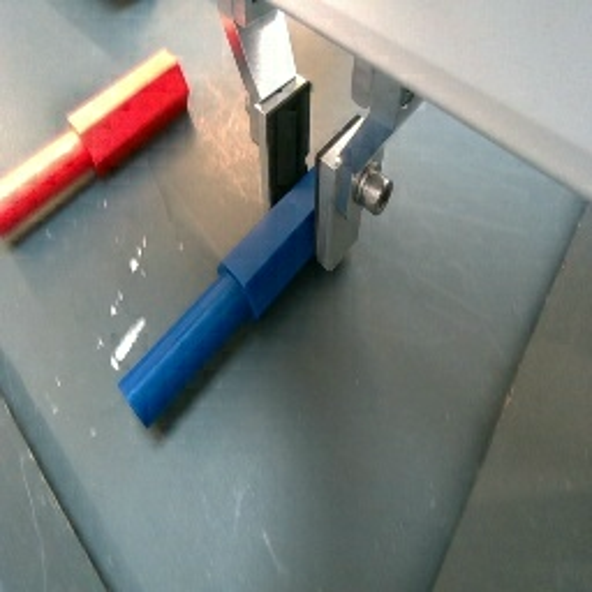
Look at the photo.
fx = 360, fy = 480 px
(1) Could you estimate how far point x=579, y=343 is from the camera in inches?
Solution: 4.5
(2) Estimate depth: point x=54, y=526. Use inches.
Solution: 4.0
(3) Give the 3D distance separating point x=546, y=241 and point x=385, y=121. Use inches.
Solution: 3.9
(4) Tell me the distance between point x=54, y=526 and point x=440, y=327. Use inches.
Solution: 5.4
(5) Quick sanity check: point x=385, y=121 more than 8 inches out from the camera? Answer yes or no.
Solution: no
